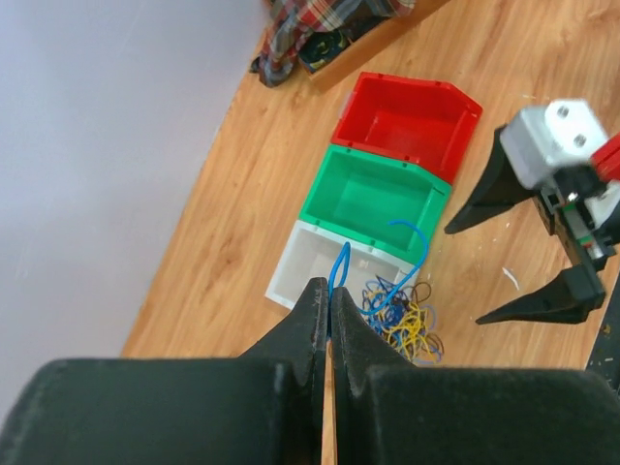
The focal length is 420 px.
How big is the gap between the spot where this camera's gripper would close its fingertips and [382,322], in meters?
0.437

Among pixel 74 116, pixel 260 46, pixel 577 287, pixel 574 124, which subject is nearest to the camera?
pixel 574 124

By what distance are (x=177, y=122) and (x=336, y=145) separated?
0.321 metres

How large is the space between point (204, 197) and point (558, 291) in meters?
0.666

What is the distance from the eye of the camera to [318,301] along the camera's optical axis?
11.7 centimetres

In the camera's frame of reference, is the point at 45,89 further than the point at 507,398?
Yes

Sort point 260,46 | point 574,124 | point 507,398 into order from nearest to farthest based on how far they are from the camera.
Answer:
point 507,398 < point 574,124 < point 260,46

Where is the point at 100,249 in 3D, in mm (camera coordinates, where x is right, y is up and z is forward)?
(-350, -29, 714)

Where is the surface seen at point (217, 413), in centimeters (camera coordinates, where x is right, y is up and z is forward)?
(-0.7, -1.4, 3.2)

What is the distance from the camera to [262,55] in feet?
2.565

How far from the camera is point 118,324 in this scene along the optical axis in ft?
2.584

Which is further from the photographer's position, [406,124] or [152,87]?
[152,87]

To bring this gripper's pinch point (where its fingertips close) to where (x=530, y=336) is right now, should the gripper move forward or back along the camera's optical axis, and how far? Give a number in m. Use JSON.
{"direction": "forward", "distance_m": 0.354}

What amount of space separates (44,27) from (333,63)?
407 mm

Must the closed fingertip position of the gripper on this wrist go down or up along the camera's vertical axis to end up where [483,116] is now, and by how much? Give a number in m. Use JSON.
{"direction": "up", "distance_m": 0.189}

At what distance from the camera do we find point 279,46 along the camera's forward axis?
0.703 meters

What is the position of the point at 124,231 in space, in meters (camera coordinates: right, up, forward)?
(-0.321, 0.002, 0.739)

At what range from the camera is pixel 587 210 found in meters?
0.249

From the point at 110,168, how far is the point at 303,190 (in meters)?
0.311

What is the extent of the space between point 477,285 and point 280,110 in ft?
1.533

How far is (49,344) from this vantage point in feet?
2.274

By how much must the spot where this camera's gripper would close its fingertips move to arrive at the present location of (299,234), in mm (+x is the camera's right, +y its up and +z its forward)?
(-21, 16, 456)

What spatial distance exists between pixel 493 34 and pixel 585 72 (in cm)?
14.7

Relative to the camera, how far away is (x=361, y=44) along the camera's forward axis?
680 millimetres

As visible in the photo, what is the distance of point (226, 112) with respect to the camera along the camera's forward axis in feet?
2.757

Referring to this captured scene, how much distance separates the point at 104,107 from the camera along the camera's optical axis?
2.124 feet
